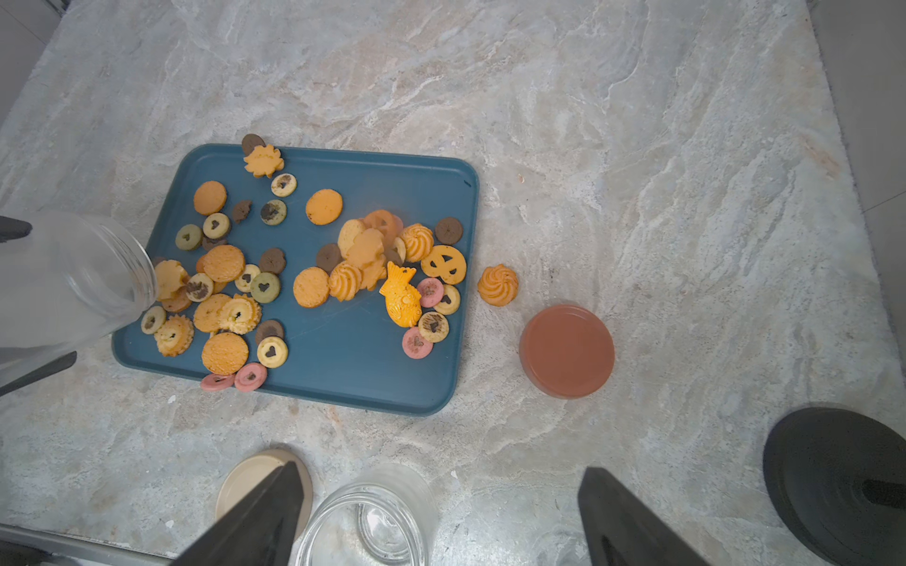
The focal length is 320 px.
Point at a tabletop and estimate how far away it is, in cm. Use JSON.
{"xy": [638, 147], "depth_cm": 36.3}
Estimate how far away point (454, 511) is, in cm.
28.5
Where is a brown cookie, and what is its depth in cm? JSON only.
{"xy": [252, 143], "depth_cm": 39.4}
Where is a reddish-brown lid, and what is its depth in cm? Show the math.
Position in the image: (566, 349)
Edges: (524, 369), (610, 334)
Span in pixels = sqrt((610 - 524)^2 + (369 - 334)^2) = 93 px
Physical span ≈ 8.6 cm
Distance = focal length * physical span / span in pixels = 320 * 8.6 / 93 = 29.6 cm
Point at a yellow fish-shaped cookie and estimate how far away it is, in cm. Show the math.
Position in the image: (401, 302)
Edges: (395, 265), (407, 327)
Span in pixels = sqrt((407 - 395)^2 + (327 - 265)^2) = 63 px
Physical span ≈ 5.9 cm
Distance = focal length * physical span / span in pixels = 320 * 5.9 / 63 = 30.0 cm
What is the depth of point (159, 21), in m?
0.503
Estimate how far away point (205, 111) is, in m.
0.443
